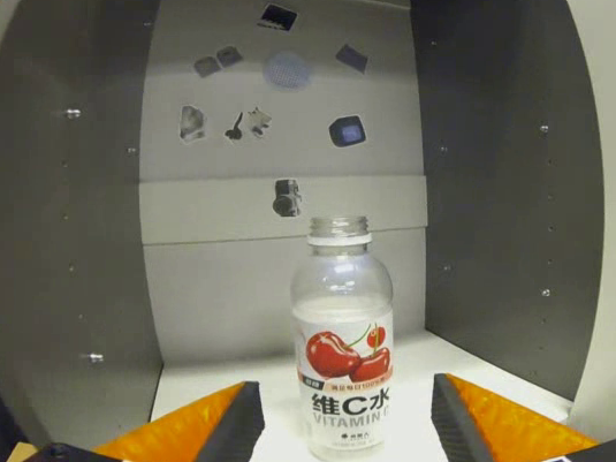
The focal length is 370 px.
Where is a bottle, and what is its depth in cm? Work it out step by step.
Location: (342, 280)
Opposite edges: (295, 341), (393, 337)
Span in pixels = sqrt((393 - 295)^2 + (341 - 337)^2) = 98 px
True span ≈ 5.8 cm
Distance = focal length * true span / span in pixels = 370 * 5.8 / 98 = 21.9 cm
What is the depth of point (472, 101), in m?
0.377
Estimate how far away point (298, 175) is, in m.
0.423
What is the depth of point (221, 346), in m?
0.396
